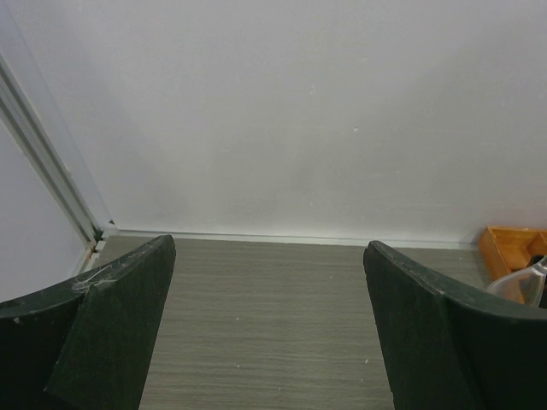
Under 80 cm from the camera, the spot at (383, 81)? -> Yes.
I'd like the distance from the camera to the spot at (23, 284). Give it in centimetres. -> 51.1 cm.
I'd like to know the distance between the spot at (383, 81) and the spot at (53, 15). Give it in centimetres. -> 40.8 cm.
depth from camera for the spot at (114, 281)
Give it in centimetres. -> 9.4 cm.
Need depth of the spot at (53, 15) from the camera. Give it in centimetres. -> 39.1 cm.
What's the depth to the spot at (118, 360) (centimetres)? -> 9.7 cm.
